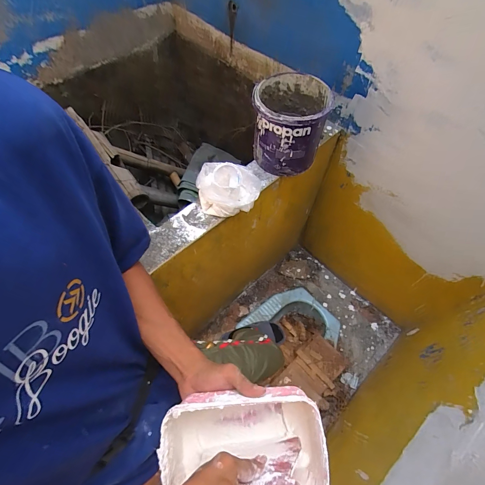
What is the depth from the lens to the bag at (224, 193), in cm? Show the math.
Edge pixels: (196, 186), (261, 186)
Actual size across the line of sight ≈ 16.1 cm
Size in the image = 261 - 196 = 65 px
Focal length ≈ 290 px
Depth = focal length · actual size / size in the image = 290 · 16.1 / 65 = 71.8 cm
